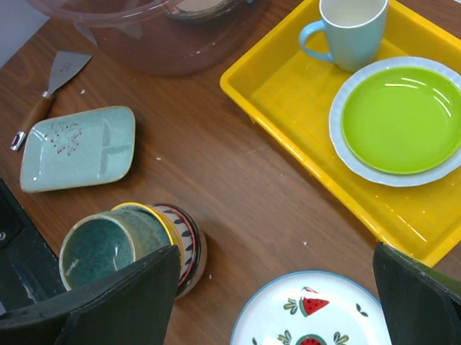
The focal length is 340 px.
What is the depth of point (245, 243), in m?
0.471
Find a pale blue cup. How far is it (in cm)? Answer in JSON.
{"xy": [351, 23], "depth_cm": 43.5}
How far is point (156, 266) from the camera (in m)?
0.120
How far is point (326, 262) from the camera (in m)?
0.439
